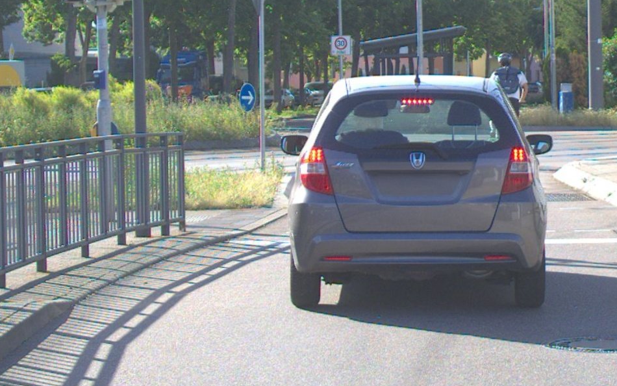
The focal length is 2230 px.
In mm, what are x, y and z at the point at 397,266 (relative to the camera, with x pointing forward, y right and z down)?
(13659, 545, 446)

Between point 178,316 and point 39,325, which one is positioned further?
point 178,316

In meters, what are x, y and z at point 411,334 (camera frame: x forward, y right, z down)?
(13.38, 0.62, 0.84)

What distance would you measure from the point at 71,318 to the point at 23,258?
184 centimetres

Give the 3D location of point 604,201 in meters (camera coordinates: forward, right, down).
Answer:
(27.16, 3.63, 0.10)

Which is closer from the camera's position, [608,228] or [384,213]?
[384,213]

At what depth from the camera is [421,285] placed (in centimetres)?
1395

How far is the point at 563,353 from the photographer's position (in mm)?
12562

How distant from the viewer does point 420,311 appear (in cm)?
1470

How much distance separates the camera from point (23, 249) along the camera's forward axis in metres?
15.6

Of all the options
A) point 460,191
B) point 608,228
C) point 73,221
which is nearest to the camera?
point 460,191

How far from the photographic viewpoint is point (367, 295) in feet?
45.1

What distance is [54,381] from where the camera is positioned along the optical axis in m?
11.3

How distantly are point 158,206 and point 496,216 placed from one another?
7.17m

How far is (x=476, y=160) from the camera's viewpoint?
1368 centimetres

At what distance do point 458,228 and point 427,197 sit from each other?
265 millimetres

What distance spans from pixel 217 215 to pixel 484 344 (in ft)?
38.5

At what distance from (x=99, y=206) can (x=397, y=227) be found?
506 cm

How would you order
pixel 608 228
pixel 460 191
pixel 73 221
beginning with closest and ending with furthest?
pixel 460 191 < pixel 73 221 < pixel 608 228

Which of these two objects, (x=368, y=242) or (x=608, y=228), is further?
(x=608, y=228)

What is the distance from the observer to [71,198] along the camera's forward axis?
17397 mm

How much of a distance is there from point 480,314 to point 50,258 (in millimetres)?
3734

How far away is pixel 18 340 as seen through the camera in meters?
12.2
